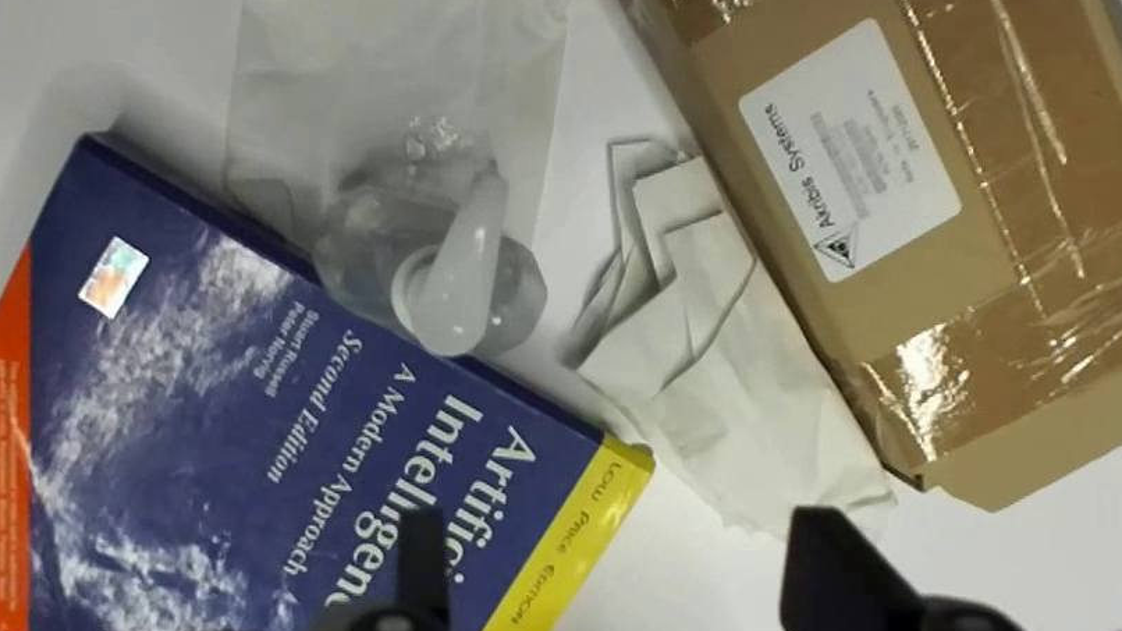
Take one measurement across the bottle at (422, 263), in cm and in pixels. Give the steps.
Real size: about 6.6 cm
Edges: (318, 269), (535, 258)
Apparent size = sqrt((535 - 318)^2 + (269 - 258)^2) = 217 px
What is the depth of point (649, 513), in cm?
43.9
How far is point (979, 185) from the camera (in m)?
0.363
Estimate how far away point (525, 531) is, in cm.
39.7
